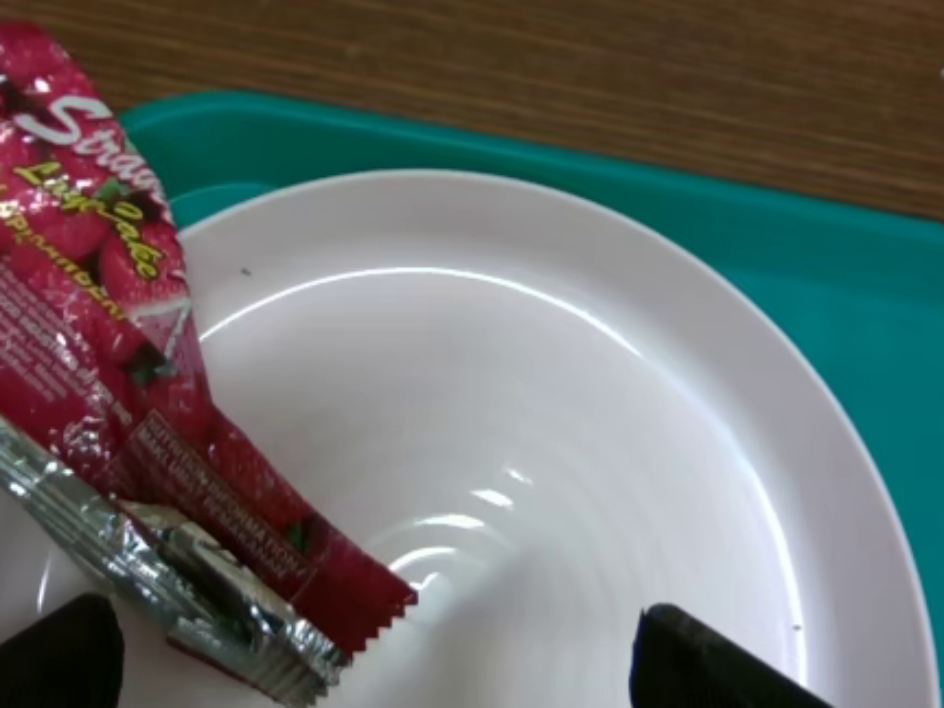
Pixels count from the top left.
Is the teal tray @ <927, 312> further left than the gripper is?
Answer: no
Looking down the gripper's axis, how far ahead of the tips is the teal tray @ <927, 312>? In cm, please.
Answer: approximately 10.3 cm
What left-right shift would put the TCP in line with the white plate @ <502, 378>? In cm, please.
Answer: right: 2.8 cm
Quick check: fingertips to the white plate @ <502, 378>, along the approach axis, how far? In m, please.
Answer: approximately 0.072 m
